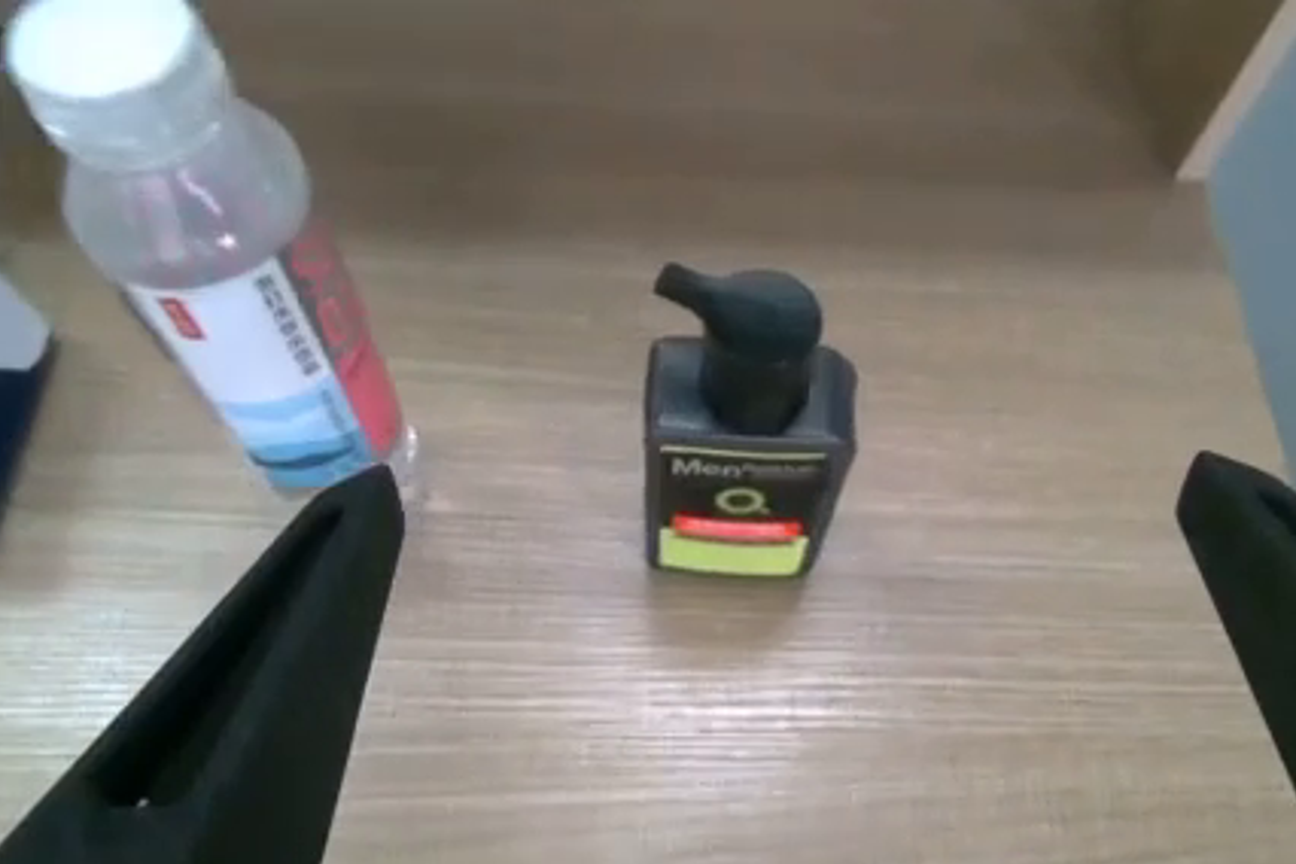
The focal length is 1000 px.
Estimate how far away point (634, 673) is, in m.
0.364
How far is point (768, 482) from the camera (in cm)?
30.5
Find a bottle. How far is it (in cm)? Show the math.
Position in the image: (749, 390)
Edge pixels: (645, 417), (854, 426)
Apparent size = sqrt((854 - 645)**2 + (426 - 417)**2) = 209 px
Real size ~ 6.0 cm
Distance from the camera = focal length * real size / apparent size = 1000 * 6.0 / 209 = 28.7 cm
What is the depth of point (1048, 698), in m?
0.373
